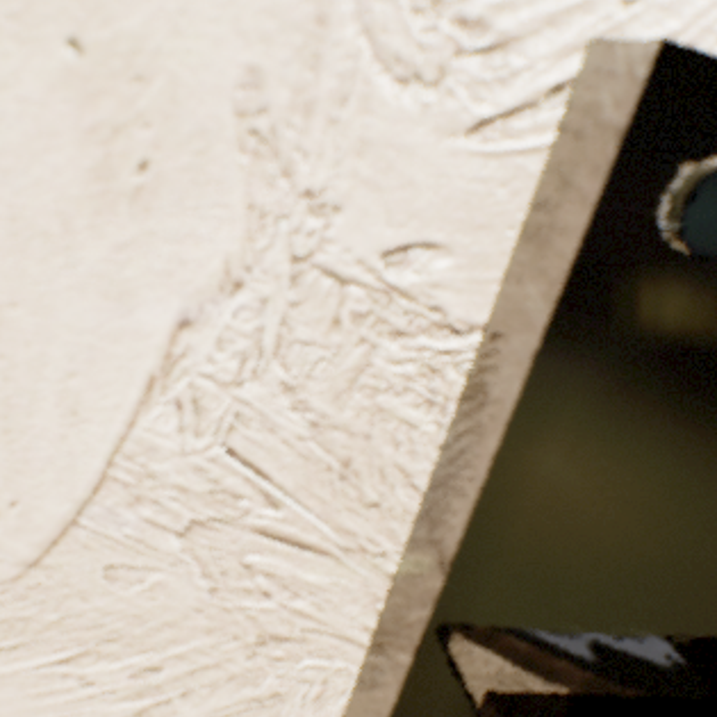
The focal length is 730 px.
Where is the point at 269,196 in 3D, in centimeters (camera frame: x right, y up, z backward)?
(-4, 7, -35)

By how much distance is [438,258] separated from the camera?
0.39 meters

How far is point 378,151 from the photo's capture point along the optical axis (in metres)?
0.36

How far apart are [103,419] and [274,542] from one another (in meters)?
0.13

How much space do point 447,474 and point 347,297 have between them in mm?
117

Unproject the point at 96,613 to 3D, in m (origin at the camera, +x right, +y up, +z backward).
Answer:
(-0.16, -0.15, -0.40)

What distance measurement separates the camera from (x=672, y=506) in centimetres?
42

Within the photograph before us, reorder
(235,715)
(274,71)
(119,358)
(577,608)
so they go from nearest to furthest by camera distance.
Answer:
(274,71)
(119,358)
(577,608)
(235,715)

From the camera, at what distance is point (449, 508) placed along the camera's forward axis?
1.33 feet

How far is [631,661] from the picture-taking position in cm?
46

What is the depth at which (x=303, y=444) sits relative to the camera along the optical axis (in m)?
0.40

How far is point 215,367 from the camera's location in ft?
1.22

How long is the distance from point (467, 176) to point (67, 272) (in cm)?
20

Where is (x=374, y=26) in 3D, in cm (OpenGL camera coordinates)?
(0, 14, -34)

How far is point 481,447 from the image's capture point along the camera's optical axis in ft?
1.27

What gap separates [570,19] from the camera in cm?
36

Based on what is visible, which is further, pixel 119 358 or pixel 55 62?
pixel 119 358

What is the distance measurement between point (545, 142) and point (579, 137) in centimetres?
2

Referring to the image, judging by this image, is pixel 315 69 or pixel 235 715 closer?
pixel 315 69

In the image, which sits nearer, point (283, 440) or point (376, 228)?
point (376, 228)

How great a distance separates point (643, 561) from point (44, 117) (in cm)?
39

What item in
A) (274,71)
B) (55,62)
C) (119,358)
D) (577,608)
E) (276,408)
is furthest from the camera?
(577,608)

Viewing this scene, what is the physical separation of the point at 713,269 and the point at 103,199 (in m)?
0.28
